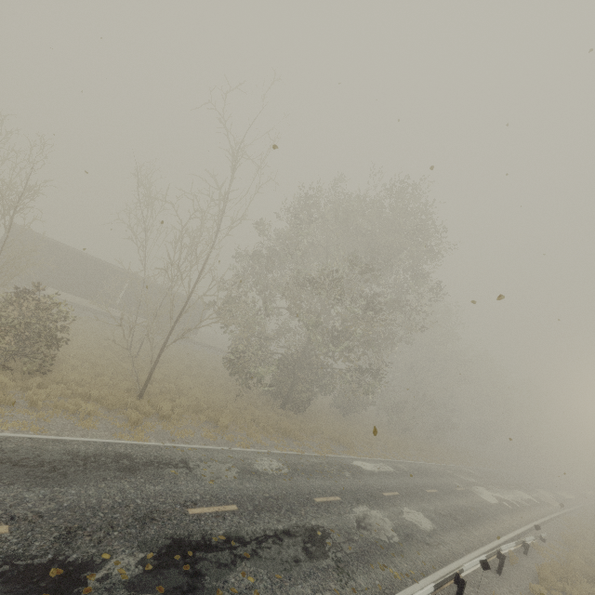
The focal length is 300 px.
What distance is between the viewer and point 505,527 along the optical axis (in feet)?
55.4

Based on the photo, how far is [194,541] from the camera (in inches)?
265

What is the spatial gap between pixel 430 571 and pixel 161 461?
934cm

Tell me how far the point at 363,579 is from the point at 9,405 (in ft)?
38.3

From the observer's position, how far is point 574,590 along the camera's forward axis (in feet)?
38.4

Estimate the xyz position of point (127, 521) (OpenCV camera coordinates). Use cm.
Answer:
(-371, 489, 651)

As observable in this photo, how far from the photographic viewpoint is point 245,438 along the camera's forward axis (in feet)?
48.2

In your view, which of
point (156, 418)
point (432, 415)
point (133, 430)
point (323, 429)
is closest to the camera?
point (133, 430)

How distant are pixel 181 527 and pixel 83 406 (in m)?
6.22

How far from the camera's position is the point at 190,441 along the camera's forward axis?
474 inches

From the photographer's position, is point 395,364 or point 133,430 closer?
point 133,430

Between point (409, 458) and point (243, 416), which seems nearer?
point (243, 416)

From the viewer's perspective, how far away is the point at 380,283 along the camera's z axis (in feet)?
63.1

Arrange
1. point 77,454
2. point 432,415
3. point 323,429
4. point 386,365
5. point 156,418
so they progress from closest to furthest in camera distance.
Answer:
1. point 77,454
2. point 156,418
3. point 323,429
4. point 386,365
5. point 432,415

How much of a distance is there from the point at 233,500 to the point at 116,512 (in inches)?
130

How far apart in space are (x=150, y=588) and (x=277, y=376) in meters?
17.0

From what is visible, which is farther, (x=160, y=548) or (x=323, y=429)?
(x=323, y=429)

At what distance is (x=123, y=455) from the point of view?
8.92m

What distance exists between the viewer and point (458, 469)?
28172mm

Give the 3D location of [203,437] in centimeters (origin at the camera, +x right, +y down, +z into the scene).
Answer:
(-409, 606, 1288)

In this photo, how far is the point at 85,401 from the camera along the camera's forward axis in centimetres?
1192
